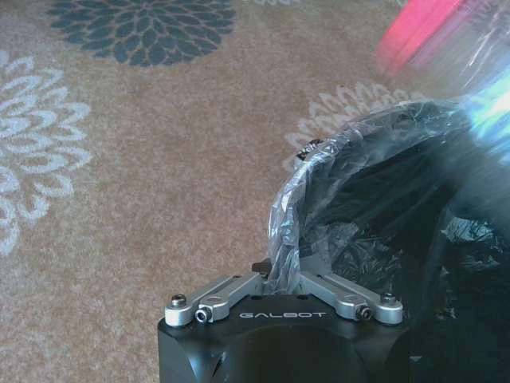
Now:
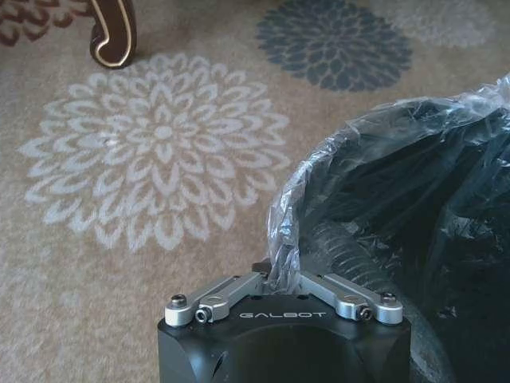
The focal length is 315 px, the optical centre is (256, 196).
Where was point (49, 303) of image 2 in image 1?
out of view
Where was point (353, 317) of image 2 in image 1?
moved
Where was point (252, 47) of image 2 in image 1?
[42, 26]
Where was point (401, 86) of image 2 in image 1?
[221, 52]
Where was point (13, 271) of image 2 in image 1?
out of view
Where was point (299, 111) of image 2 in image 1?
[103, 95]
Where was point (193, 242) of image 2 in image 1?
out of view
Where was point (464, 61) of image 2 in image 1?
[287, 17]
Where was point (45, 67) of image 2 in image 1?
out of view
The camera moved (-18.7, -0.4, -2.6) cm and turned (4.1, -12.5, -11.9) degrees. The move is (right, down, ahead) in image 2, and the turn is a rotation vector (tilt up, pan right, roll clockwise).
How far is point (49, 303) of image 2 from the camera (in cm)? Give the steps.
Match in image 1: out of view, so can't triangulate
Estimated depth ≈ 39.5 cm
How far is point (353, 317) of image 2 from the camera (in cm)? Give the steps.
Match in image 1: it moved, so can't triangulate
Estimated depth ≈ 12.4 cm
